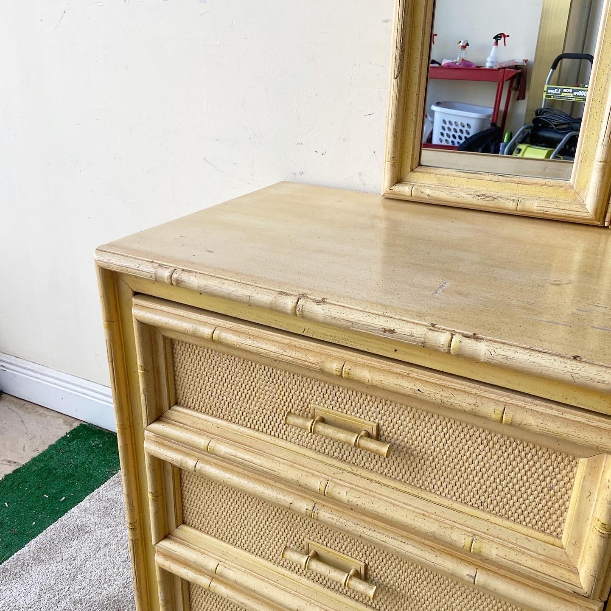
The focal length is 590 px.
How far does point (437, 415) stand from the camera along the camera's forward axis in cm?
64

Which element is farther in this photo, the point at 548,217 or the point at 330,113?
the point at 330,113

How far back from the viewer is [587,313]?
23.4 inches

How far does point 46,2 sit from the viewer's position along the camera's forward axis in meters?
1.30

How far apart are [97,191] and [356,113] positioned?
0.72 meters

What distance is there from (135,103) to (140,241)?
62cm

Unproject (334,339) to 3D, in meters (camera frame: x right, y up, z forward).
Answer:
(0.03, -0.04, 0.65)

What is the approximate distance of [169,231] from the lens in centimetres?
84

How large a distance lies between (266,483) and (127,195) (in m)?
0.87

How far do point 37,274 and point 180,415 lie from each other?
104 centimetres

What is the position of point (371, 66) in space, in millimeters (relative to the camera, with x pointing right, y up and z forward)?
(113, 411, 1011)

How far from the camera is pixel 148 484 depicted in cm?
89

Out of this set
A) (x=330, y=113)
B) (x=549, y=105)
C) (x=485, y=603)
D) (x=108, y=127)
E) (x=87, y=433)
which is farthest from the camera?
(x=87, y=433)

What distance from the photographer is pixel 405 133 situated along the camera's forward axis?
956 millimetres

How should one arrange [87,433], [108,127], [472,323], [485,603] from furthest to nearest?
[87,433], [108,127], [485,603], [472,323]

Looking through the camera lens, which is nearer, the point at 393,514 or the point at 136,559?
the point at 393,514

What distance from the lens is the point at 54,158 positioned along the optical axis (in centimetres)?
147

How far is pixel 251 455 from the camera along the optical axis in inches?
30.5

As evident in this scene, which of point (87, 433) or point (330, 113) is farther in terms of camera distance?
point (87, 433)

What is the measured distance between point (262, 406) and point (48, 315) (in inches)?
46.6

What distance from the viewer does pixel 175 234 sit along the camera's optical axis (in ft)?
2.70

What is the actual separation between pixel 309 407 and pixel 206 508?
0.29 metres

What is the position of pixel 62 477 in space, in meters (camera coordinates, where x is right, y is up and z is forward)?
(-0.65, -0.46, 1.56)
